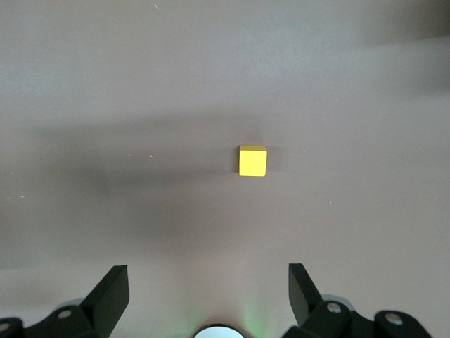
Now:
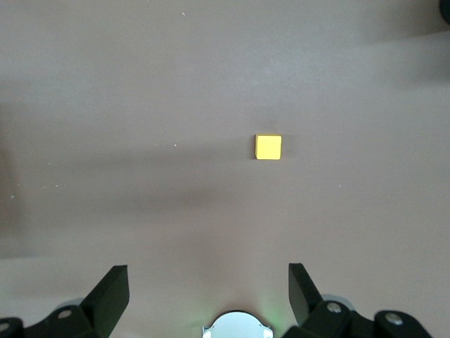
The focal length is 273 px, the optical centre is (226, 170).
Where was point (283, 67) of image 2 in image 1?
[271, 71]
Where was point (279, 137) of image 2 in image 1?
[264, 152]
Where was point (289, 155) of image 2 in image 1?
[276, 169]
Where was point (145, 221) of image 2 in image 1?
[120, 235]
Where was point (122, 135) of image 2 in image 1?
[91, 144]
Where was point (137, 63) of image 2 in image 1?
[104, 64]
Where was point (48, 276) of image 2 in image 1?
[19, 289]
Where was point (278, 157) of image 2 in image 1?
[263, 174]
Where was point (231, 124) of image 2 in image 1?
[213, 134]
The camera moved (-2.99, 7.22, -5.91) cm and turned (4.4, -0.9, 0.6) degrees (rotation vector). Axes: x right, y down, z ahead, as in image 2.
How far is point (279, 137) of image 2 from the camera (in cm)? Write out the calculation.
In image 1: (264, 152)
Lens distortion: small
Without the rotation = (264, 152) rotated by (-4.4, 0.9, -0.6) degrees = (268, 173)
Parallax in y = 173 - 137 = 36 px
Pixels from centre = 173 - 170 = 3 px
Depth = (focal length · move down - pixels from centre · move ahead) / parallax = (273 · 7.22 - 3 · (-5.91)) / 36 = (1971.06 - (-17.73)) / 36 = 1988.79 / 36 = 55.2 cm
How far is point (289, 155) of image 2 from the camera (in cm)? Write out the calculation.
In image 1: (276, 169)
Lens distortion: small
Without the rotation = (276, 169) rotated by (-4.4, 0.9, -0.6) degrees = (281, 189)
Parallax in y = 189 - 155 = 34 px
Pixels from centre = 189 - 170 = 19 px
Depth = (focal length · move down - pixels from centre · move ahead) / parallax = (273 · 7.22 - 19 · (-5.91)) / 34 = (1971.06 - (-112.29)) / 34 = 2083.35 / 34 = 61.3 cm
